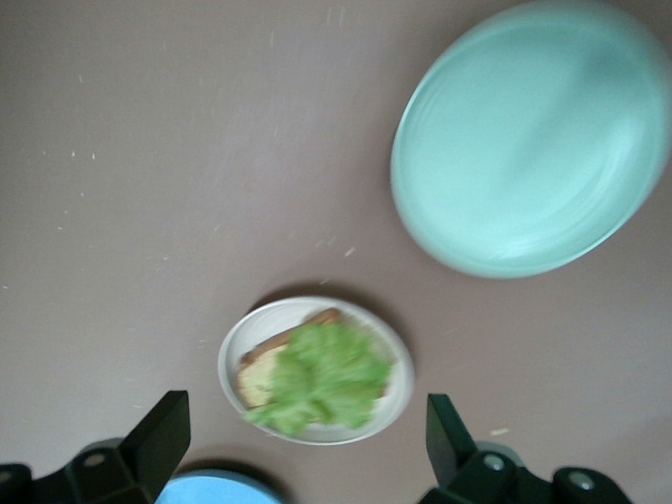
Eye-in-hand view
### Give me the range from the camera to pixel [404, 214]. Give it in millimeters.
352 mm.

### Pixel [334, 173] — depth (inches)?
13.9 in.

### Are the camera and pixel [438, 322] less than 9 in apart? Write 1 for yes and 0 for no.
0

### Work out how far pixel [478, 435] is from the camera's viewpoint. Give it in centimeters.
47.3 cm.

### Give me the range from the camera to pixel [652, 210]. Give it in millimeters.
339 mm.

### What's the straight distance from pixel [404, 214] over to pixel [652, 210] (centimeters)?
20.8 cm.

